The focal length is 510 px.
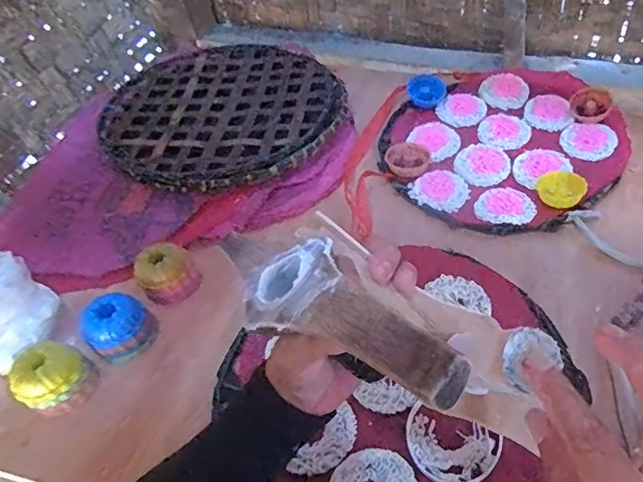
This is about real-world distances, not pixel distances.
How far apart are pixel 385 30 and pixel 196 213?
619 mm

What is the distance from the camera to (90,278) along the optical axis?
26.46 inches

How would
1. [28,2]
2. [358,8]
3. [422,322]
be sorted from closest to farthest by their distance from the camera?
[422,322], [28,2], [358,8]

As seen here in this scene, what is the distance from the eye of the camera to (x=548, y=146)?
0.68 metres

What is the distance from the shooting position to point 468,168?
678mm

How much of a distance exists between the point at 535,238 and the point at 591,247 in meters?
0.07

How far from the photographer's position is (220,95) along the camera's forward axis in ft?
2.70

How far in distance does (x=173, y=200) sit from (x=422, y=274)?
1.116 ft

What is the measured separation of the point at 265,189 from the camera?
693mm

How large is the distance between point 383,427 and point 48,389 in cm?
31.8

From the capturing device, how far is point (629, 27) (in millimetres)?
851

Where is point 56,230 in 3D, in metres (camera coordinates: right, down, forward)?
(-0.329, -0.013, 0.723)

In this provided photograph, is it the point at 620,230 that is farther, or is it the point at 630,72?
the point at 630,72

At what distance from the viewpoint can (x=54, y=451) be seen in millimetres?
540

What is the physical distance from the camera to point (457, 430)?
1.499 feet

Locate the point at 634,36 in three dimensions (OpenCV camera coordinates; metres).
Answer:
(0.586, -0.383, 0.855)

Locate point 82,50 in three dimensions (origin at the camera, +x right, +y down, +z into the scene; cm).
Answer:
(-42.4, -35.1, 102.4)

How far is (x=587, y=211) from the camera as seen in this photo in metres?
0.59

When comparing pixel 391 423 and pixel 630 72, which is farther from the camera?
pixel 630 72

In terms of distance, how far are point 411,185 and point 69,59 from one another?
2.306 ft

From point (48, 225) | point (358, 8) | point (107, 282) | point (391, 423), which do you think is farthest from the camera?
point (358, 8)

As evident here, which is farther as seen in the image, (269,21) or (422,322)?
(269,21)

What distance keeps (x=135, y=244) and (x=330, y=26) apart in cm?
66.8
